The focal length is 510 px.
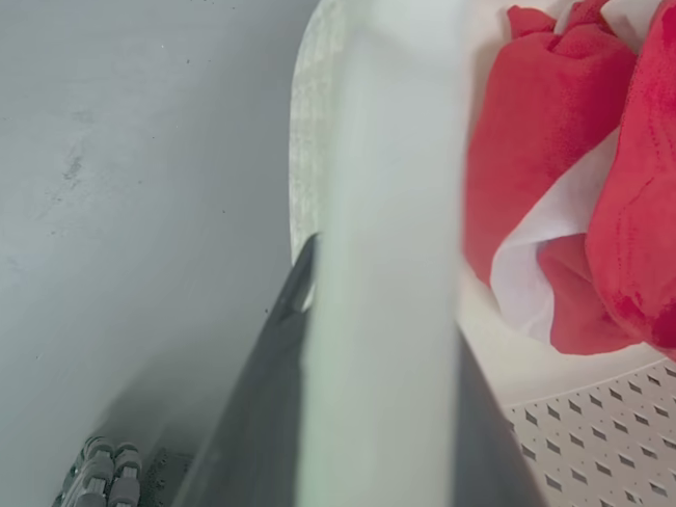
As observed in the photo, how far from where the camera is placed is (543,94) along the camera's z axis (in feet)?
0.656

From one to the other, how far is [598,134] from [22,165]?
241mm

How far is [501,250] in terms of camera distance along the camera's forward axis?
0.693ft

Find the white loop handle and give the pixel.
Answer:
(394, 167)

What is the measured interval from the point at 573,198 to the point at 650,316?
0.056 m

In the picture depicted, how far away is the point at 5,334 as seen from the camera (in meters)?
0.243

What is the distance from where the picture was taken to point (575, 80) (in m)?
0.193

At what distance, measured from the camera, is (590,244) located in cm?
18.5

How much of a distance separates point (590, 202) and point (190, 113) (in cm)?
17.7

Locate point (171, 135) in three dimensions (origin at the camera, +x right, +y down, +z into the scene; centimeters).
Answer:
(-7.6, -5.4, 23.4)

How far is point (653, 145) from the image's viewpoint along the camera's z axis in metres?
0.172

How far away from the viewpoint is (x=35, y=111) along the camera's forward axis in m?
0.219

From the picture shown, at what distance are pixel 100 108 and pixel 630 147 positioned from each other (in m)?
0.215

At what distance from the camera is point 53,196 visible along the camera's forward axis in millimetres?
230

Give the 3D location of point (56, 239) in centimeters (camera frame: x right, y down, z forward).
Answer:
(-12.5, -0.7, 23.5)
